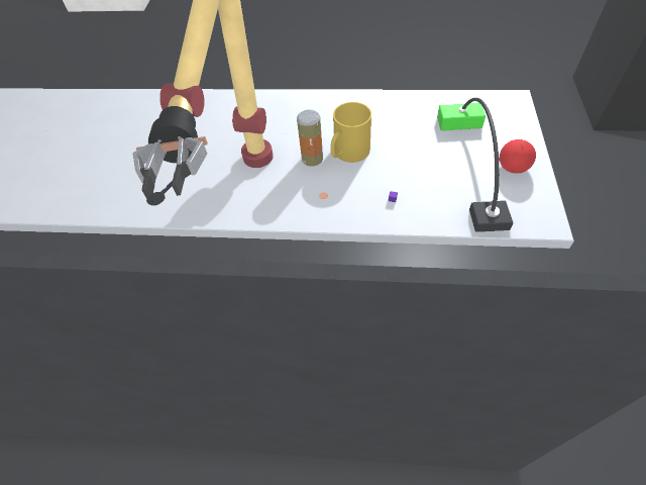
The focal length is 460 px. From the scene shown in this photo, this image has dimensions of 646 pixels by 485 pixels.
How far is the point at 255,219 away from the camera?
3.387 feet

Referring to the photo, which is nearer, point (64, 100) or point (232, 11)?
point (232, 11)

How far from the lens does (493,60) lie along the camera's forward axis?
2.398 meters

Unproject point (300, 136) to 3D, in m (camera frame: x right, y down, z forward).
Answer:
(-0.052, -0.243, 1.054)

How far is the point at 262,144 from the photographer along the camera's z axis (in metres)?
1.099

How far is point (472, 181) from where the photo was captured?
1065mm

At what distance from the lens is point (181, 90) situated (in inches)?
33.11

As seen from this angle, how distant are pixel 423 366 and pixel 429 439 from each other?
46.0cm

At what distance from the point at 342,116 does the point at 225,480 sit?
1.055 meters

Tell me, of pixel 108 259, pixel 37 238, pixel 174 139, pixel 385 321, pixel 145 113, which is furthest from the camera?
pixel 37 238

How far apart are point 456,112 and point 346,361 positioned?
0.737m

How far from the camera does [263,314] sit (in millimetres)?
589

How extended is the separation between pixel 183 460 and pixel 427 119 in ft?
3.897

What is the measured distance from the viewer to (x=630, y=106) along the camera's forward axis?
1.936 m

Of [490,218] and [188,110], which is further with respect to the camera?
[490,218]

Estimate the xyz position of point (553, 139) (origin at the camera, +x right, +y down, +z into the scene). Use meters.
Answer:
(1.024, -0.455, 2.033)

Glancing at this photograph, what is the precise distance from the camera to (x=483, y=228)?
38.19 inches

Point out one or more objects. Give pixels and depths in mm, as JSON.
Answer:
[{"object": "can", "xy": [310, 137], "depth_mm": 1042}, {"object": "mug", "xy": [351, 137], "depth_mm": 1057}]
